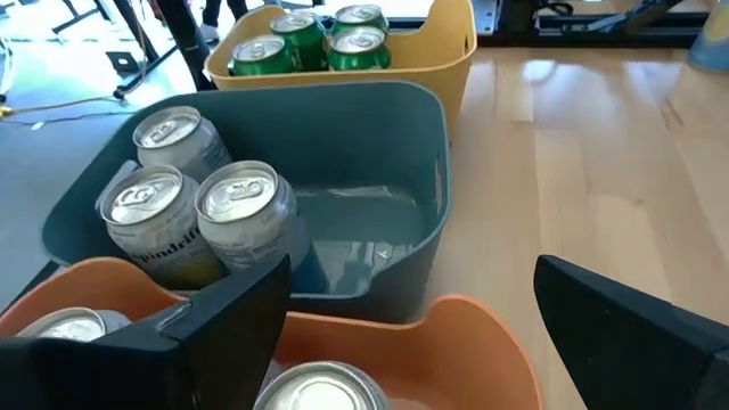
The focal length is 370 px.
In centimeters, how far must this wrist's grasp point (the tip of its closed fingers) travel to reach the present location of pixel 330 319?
11.5

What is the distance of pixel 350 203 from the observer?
38.5 centimetres

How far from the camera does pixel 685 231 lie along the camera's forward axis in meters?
0.322

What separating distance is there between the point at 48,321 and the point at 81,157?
2493 millimetres

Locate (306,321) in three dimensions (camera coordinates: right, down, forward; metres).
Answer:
(-0.036, 0.066, 0.215)

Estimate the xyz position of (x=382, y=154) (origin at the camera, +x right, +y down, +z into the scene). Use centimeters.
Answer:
(1.4, -5.4, 36.9)

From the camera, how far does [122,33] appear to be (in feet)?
10.868

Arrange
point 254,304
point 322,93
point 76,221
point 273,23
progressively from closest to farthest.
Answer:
point 254,304, point 76,221, point 322,93, point 273,23

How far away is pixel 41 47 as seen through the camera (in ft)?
11.184

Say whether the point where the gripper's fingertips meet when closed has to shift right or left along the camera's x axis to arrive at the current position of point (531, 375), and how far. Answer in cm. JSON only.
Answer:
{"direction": "right", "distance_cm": 5.7}

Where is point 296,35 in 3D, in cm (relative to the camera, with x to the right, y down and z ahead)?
(-7.8, -19.0, 40.4)

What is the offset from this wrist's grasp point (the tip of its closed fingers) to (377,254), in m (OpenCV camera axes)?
(-0.001, 0.023, 0.230)

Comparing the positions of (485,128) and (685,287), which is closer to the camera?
(685,287)

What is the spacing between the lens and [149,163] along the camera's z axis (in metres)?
0.284

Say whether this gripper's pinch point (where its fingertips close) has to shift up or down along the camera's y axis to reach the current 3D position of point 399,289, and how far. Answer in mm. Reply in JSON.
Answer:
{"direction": "down", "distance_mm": 31}

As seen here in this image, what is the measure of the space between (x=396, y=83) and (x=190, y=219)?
0.639 feet

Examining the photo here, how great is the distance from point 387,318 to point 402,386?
0.163 feet

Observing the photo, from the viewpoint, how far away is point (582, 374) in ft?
0.274

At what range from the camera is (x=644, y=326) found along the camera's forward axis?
0.066 meters

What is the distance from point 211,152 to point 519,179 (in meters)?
0.301

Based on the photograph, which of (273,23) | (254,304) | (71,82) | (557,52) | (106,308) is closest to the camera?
(254,304)

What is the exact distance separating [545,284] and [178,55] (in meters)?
3.475

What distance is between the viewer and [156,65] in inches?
113.33

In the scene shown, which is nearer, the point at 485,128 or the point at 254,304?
the point at 254,304

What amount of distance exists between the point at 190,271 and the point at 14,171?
2.693m

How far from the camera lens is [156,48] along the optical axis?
3038 mm
